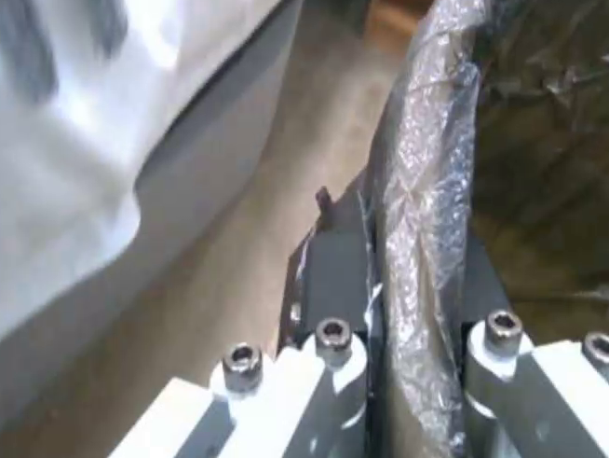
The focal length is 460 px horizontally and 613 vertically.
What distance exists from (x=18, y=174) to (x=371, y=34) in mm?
1236

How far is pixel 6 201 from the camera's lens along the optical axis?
0.192m

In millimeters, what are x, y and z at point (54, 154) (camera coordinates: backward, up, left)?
(-205, 25, 111)

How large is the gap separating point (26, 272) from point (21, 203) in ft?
0.132

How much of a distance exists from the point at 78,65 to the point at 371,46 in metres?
1.212

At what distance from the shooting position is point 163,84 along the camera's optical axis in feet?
0.890

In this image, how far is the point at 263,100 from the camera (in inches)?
29.23

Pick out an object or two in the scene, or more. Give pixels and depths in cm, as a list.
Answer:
- trash can (590, 159): 20.0 cm

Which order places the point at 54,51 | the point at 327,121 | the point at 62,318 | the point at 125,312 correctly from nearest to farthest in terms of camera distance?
the point at 54,51, the point at 62,318, the point at 125,312, the point at 327,121

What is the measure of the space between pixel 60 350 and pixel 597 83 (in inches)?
19.14

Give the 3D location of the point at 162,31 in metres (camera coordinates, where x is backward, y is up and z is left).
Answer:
(-0.257, 0.084, 0.080)

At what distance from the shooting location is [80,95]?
0.208m

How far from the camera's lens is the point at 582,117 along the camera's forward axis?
0.189 m

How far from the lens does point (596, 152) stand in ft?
0.646

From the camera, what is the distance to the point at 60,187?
216 millimetres

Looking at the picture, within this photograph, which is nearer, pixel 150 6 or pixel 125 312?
pixel 150 6

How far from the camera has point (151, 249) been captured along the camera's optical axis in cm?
55.3

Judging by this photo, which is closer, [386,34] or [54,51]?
[54,51]
